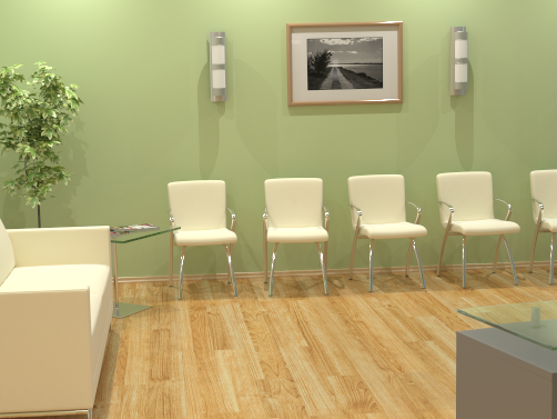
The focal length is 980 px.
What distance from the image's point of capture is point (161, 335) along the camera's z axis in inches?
265

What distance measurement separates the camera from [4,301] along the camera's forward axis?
185 inches

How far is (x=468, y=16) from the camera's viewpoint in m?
8.52

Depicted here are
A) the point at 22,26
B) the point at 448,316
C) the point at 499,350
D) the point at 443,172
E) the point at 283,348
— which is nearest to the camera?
the point at 499,350

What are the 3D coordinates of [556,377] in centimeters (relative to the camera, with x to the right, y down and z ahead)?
(62, 37, 223)

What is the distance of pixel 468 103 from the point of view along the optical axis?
8616 millimetres

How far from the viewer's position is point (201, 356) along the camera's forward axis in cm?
622

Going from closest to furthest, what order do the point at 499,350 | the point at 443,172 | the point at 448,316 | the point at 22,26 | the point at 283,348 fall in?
the point at 499,350, the point at 283,348, the point at 448,316, the point at 22,26, the point at 443,172

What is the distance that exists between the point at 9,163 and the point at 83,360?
12.6 ft

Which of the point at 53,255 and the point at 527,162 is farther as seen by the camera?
the point at 527,162

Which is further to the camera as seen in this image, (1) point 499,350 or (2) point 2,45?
(2) point 2,45

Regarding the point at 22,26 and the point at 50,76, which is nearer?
the point at 50,76

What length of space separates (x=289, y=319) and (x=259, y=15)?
8.90ft

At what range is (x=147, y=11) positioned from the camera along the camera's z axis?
8184mm

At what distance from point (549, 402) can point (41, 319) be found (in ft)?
10.0

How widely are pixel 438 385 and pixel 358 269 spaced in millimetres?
3137

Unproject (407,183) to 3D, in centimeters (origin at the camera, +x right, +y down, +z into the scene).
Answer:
(112, -22, 864)

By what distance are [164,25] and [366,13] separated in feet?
5.64

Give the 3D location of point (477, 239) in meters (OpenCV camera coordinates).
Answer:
(1.75, 0.26, 8.78)

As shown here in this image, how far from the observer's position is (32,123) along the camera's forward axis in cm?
768

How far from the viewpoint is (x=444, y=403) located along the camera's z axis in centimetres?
527

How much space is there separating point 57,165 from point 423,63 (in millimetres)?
3251

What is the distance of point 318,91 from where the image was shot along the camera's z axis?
27.7ft
